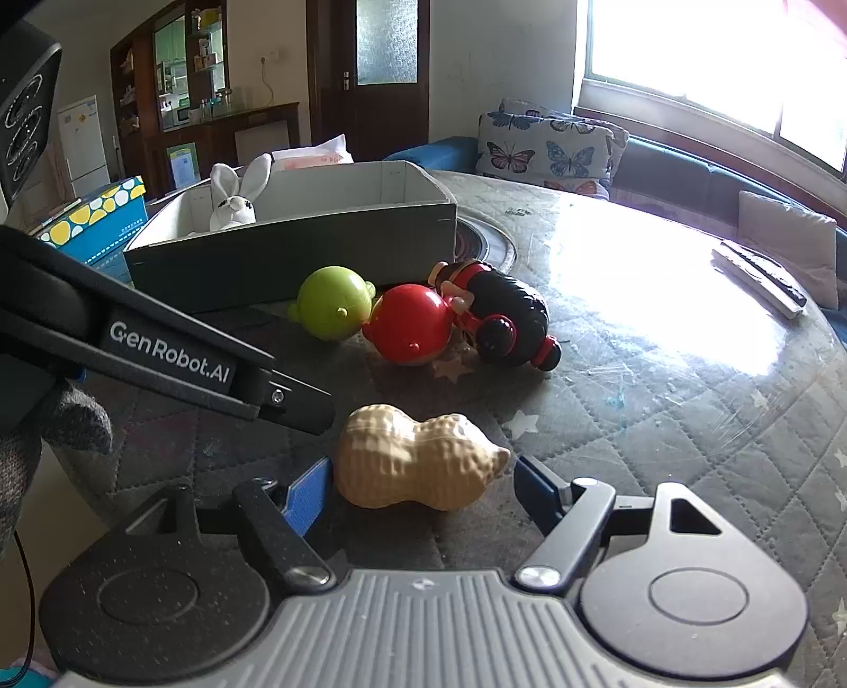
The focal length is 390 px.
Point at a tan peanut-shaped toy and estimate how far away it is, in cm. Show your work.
Pixel: (439, 462)
Endpoints: (337, 451), (499, 472)
Span in pixels = √((499 − 337)² + (472 − 451)²) = 163 px
Actual span ≈ 6.5 cm
Distance = focal length × actual span ÷ span in pixels = 390 × 6.5 ÷ 163 = 15.6 cm
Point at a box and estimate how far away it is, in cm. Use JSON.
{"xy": [384, 220], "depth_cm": 28.8}
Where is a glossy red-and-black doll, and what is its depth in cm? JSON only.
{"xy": [501, 316], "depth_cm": 20.6}
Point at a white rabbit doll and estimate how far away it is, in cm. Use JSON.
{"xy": [233, 194], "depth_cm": 37.4}
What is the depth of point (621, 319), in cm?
29.3
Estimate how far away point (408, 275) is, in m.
0.33
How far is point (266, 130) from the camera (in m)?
2.25
